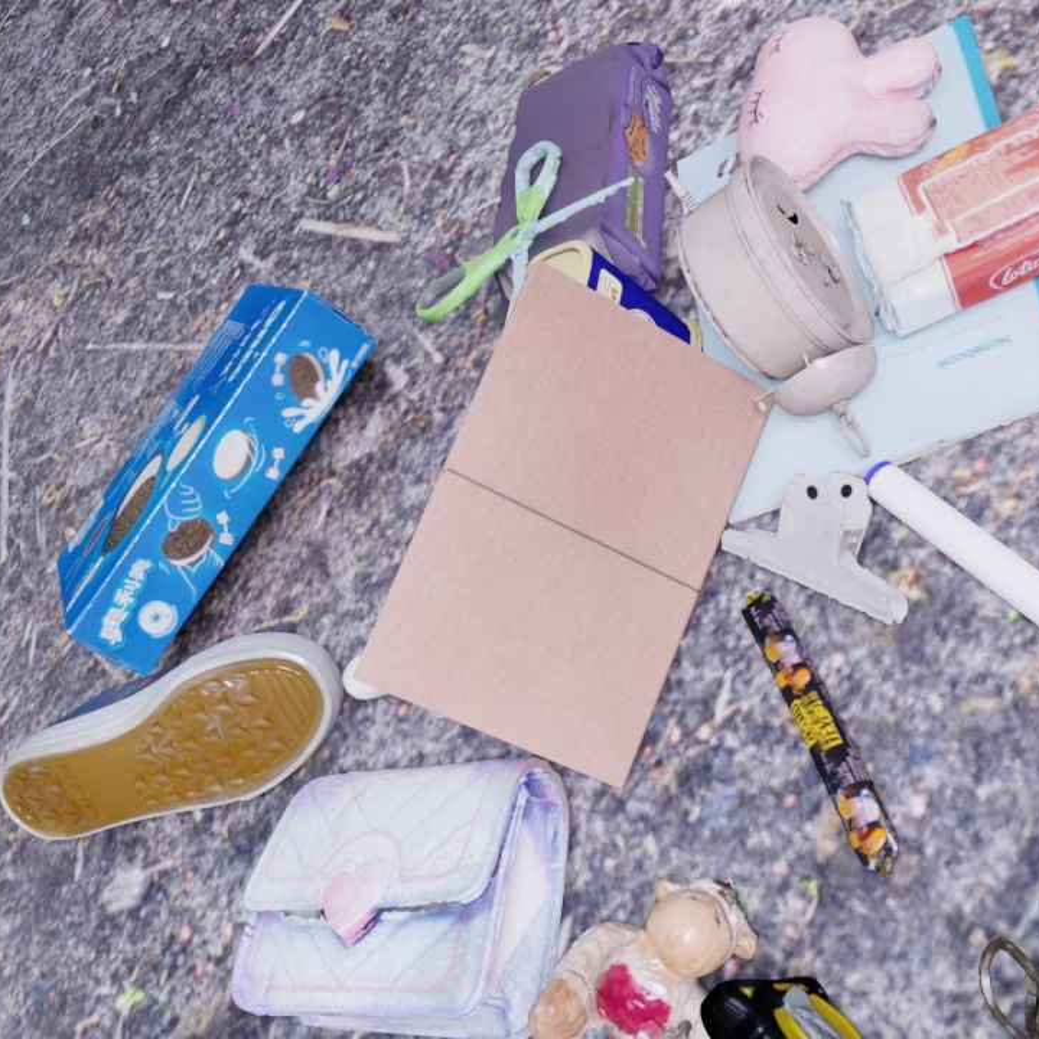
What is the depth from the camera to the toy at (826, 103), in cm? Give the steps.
Edge pixels: (738, 119), (935, 119)
Actual size parallel to the image plane ≈ 10.4 cm
Apparent size = 935 - 738 = 197 px
Focal length ≈ 1320 px
Distance from the camera = focal length * actual size / apparent size = 1320 * 10.4 / 197 = 69.7 cm
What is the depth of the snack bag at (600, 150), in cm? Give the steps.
Edge pixels: (645, 41), (646, 291)
Actual size parallel to the image plane ≈ 14.8 cm
Apparent size = sqrt((646 - 645)^2 + (291 - 41)^2) = 250 px
Distance from the camera = focal length * actual size / apparent size = 1320 * 14.8 / 250 = 78.1 cm
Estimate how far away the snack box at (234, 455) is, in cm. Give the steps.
Edge pixels: (322, 300), (83, 646)
Actual size parallel to the image plane ≈ 26.2 cm
Apparent size = sqrt((322 - 83)^2 + (646 - 300)^2) = 421 px
Distance from the camera = focal length * actual size / apparent size = 1320 * 26.2 / 421 = 82.1 cm
